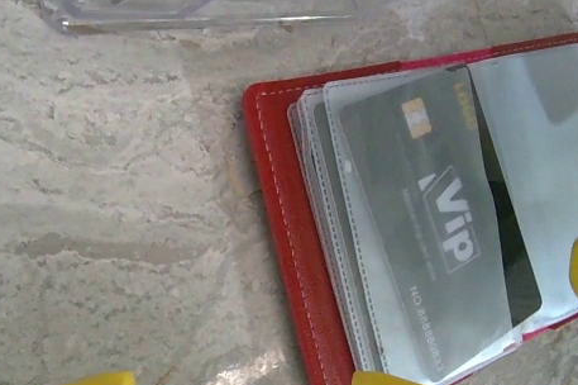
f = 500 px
Turn the image a quarter turn anticlockwise: which of the red wallet or the grey credit card @ (411,136) is then nearer the right-hand edge? The red wallet.
Of the grey credit card @ (411,136) or the red wallet, which would a left-moving sweep hit last? The red wallet.
Sweeping across the image from its right edge, which of the red wallet or the grey credit card @ (411,136) would the gripper draw level with first? The grey credit card.
Scanning upward from the bottom edge of the image, which of the grey credit card @ (411,136) or the red wallet do you hit first? The red wallet.
